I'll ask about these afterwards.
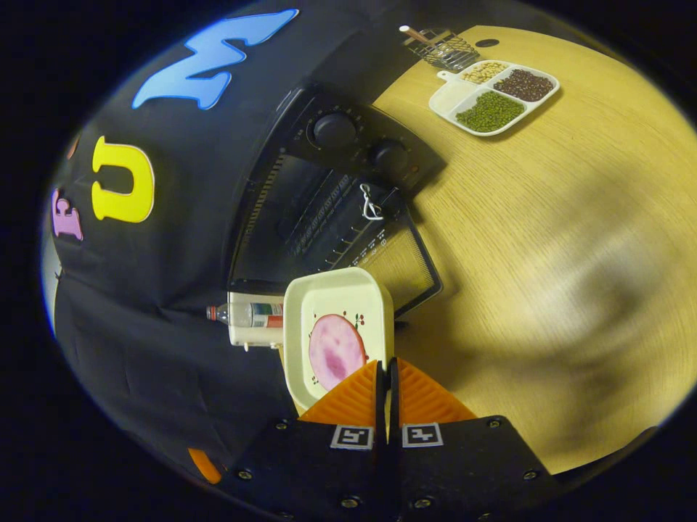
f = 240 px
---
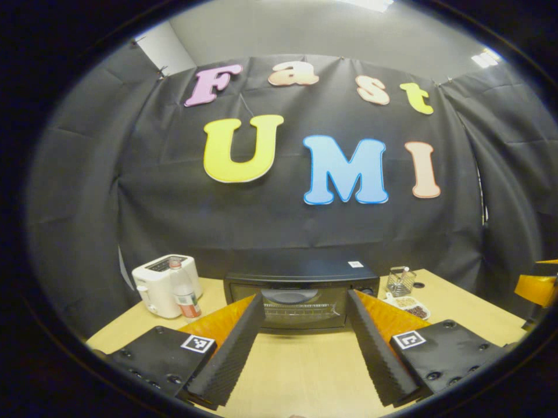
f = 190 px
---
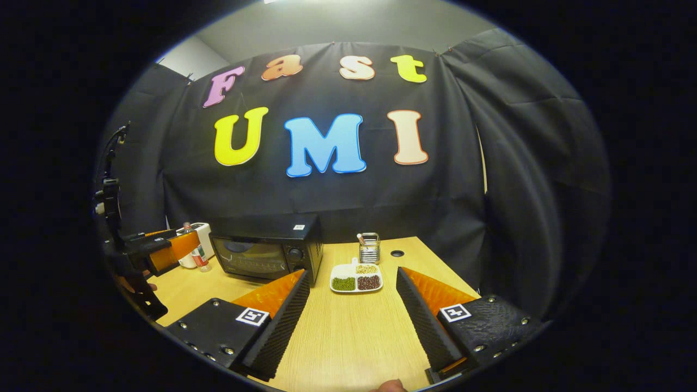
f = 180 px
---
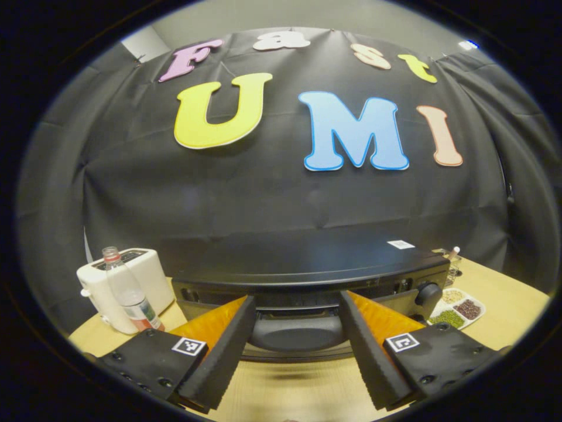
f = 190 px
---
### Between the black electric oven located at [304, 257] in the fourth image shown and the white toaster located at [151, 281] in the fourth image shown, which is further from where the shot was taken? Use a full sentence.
Looking at the white toaster located at [151, 281] in the fourth image shown and the black electric oven located at [304, 257] in the fourth image shown, the one further back is the white toaster.

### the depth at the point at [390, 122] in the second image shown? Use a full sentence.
The point at [390, 122] in the second image shown has a depth from the camera of 73.4 cm.

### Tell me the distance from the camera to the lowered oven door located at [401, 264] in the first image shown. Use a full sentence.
Measured from the camera, the lowered oven door located at [401, 264] in the first image shown is 22.3 cm away.

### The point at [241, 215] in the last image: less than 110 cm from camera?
Yes.

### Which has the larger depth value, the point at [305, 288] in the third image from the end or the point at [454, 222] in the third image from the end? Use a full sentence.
Checking the point at [305, 288] in the third image from the end against the point at [454, 222] in the third image from the end, the farther from the camera turns out to be the point at [454, 222] in the third image from the end.

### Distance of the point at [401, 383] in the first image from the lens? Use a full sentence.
Relative to the camera, the point at [401, 383] in the first image sits at a depth of 10.4 cm.

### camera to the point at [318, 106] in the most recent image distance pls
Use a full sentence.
Looking through the camera, the point at [318, 106] in the most recent image is about 52.4 cm away.

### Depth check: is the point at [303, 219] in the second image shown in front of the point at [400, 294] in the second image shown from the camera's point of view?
No.

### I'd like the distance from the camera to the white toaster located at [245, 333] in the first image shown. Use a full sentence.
The white toaster located at [245, 333] in the first image shown lies at roughly 49.2 cm from the camera.

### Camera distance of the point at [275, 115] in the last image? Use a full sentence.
The camera sees the point at [275, 115] in the last image at a depth of 53.1 cm.

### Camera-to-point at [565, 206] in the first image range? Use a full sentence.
Measured from the camera, the point at [565, 206] in the first image is 12.0 cm away.

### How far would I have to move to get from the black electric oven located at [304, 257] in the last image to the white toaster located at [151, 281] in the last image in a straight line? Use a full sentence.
Between the black electric oven located at [304, 257] in the last image and the white toaster located at [151, 281] in the last image, the distance is 38.4 cm.

